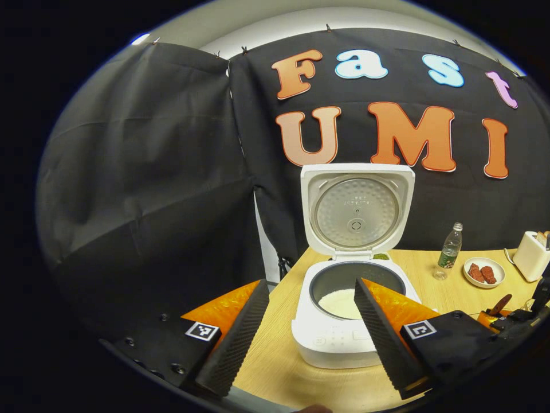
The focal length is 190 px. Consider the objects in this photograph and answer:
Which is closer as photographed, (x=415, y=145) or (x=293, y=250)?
(x=415, y=145)

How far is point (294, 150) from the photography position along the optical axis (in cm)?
87.8

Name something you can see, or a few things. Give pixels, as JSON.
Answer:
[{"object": "spoon", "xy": [501, 304]}, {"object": "white rice cooker", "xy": [341, 344]}]

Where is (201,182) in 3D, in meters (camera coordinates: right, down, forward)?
(-0.334, -0.120, 0.778)

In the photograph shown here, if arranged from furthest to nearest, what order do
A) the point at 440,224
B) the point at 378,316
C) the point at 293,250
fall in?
the point at 293,250, the point at 440,224, the point at 378,316

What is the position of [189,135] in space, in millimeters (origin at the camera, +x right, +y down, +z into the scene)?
(-403, -358, 713)

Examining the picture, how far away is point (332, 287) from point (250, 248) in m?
0.711

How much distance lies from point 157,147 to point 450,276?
1.212m

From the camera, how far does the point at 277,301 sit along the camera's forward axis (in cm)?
49.8

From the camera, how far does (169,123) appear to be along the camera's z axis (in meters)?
0.616

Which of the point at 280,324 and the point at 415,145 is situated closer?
the point at 280,324

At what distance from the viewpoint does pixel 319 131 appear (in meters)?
0.759

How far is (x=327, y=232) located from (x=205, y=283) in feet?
2.194

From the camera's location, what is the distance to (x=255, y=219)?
112.2 centimetres

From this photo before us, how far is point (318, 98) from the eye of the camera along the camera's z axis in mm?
697

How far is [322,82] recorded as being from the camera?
0.657 m

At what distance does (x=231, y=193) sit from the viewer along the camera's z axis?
93.8cm

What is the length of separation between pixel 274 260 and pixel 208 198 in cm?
70.6
